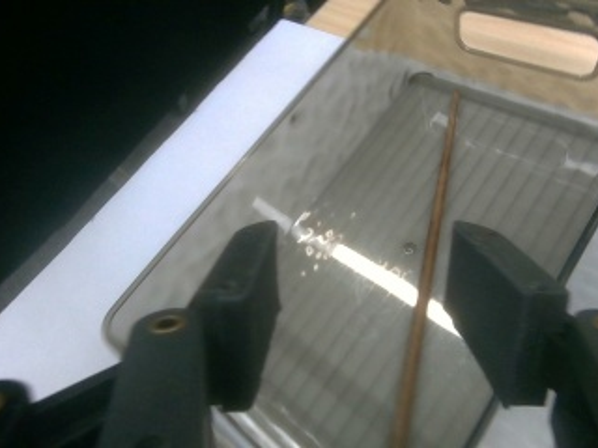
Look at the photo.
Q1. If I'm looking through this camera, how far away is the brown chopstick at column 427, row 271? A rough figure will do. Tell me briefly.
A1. Approximately 9 inches.

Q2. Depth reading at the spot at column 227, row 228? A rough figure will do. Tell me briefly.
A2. About 9 inches.

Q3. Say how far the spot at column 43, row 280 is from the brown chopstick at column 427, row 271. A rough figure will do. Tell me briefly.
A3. 11 inches

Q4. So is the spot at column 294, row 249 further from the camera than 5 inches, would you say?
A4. Yes

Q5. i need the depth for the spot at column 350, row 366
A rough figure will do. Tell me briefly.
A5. 9 inches from the camera.

